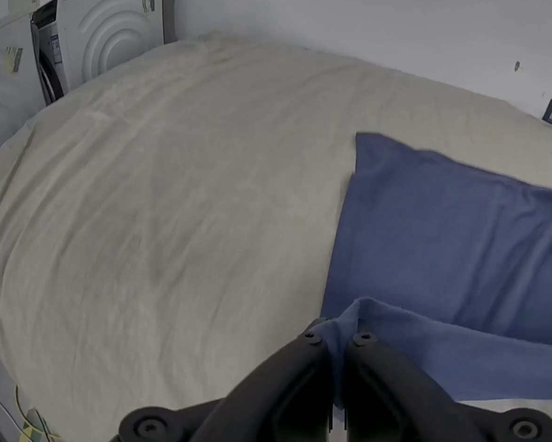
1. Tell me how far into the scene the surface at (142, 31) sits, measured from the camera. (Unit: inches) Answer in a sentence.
In camera coordinates, the surface at (142, 31) has a depth of 35.2 inches.
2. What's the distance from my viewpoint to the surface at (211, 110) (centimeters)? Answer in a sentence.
The z-distance from the camera to the surface at (211, 110) is 46.1 centimeters.
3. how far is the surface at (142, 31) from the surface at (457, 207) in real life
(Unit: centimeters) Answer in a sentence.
The surface at (142, 31) lies at a distance from the surface at (457, 207) of about 132.1 centimeters.
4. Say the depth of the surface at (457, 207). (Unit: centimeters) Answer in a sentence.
Looking through the camera, the surface at (457, 207) is about 30.0 centimeters away.
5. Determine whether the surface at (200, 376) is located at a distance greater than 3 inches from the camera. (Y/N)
Y.
